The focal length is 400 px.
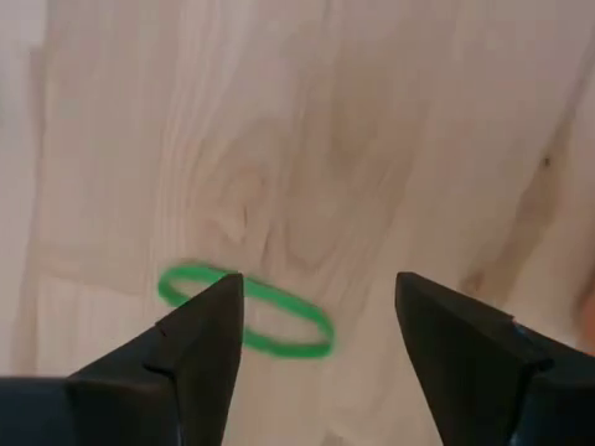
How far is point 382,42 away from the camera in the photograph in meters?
0.141

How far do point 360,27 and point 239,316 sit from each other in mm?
105

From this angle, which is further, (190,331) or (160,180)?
(160,180)

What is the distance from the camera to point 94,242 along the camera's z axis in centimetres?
15.9

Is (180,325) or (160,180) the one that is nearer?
(180,325)

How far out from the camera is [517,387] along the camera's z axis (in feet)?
0.198

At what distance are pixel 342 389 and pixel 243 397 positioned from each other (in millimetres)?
45

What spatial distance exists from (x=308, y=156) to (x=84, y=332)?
12.3 cm

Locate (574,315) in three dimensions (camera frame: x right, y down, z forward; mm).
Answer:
(115, 38, 169)

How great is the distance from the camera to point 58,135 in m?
0.147

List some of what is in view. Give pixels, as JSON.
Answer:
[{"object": "green rubber band", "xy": [249, 311]}]

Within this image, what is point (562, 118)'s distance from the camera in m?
0.148

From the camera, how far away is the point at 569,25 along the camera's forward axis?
0.140 meters

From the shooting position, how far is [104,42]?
0.139m

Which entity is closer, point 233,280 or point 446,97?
point 233,280

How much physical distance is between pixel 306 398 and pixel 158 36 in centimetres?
16.0

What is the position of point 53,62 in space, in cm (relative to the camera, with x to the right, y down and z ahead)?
(-8.8, -5.8, 14.0)

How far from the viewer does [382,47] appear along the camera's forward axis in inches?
5.55
